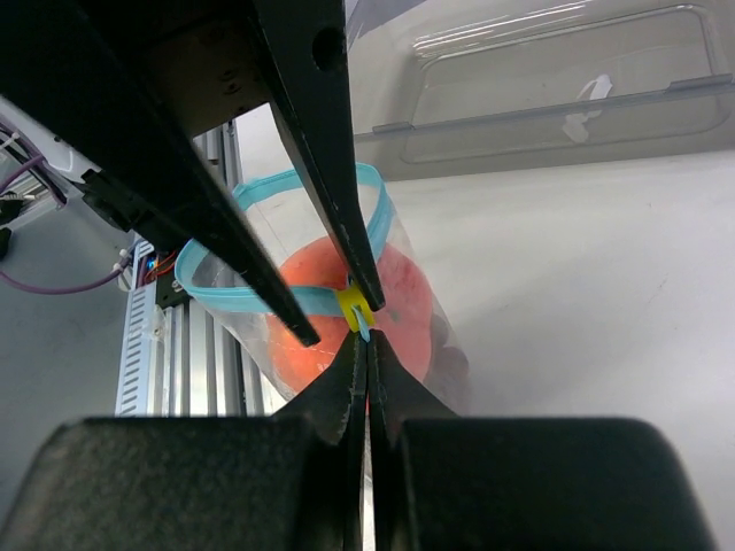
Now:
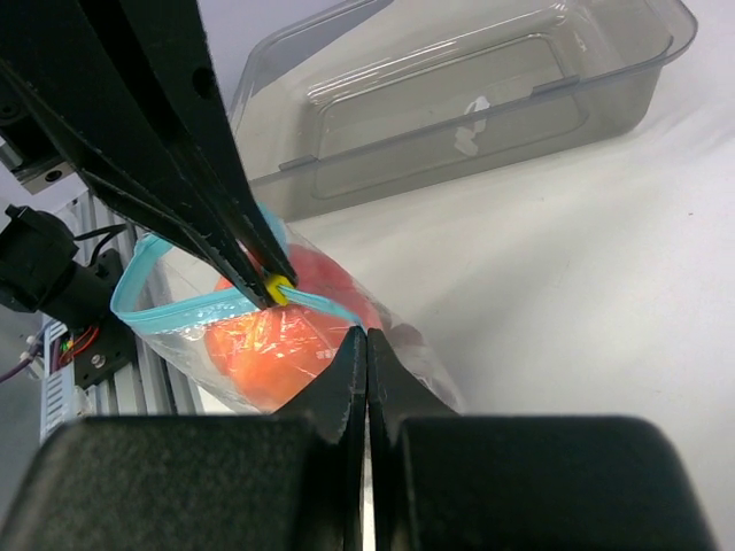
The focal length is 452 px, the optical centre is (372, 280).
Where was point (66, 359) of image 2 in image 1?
[150, 277]
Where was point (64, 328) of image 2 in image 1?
[152, 248]
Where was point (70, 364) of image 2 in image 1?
[153, 283]
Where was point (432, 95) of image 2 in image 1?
[547, 66]
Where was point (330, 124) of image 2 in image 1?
[431, 82]
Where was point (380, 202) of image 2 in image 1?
[470, 177]
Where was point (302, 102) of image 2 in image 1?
[407, 54]
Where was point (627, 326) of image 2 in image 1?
[716, 365]
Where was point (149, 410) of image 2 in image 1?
[218, 341]
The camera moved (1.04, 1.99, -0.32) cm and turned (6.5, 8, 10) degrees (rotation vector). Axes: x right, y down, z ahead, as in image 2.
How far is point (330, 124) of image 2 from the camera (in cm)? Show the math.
Same point in image 1: (431, 82)
Lens distortion: small
Corrected for the turn = (431, 82) rotated by (-6.5, -8, -10) degrees = (337, 139)
Disparity in y = 139 − 124 = 15 px
Pixels from centre = 139 − 280 = -141 px
Depth = (focal length × move down − pixels from centre × move ahead) / disparity = (452 × 1.99 − (-141) × (-0.32)) / 15 = (899.48 − 45.12) / 15 = 854.36 / 15 = 57.0 cm
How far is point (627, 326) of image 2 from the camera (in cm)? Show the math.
Same point in image 1: (716, 365)
Lens distortion: small
Corrected for the turn = (716, 365) rotated by (-6.5, -8, -10) degrees = (644, 357)
Disparity in y = 357 − 326 = 31 px
Pixels from centre = 357 − 280 = 77 px
Depth = (focal length × move down − pixels from centre × move ahead) / disparity = (452 × 1.99 − 77 × (-0.32)) / 31 = (899.48 − (-24.64)) / 31 = 924.12 / 31 = 29.8 cm
